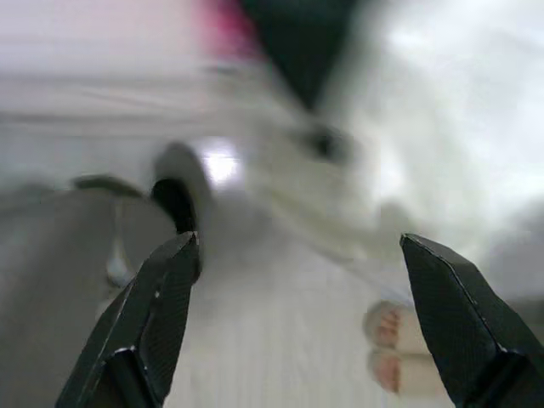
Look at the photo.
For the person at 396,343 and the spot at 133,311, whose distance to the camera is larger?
person at 396,343
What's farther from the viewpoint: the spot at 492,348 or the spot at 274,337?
spot at 274,337
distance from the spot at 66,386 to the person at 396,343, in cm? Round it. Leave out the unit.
68
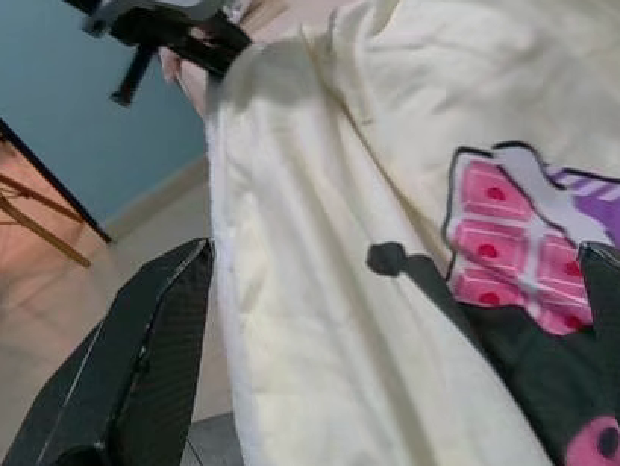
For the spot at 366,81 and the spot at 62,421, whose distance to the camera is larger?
spot at 366,81
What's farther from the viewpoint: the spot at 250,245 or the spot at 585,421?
spot at 250,245
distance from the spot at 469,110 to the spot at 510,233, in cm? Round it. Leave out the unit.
6
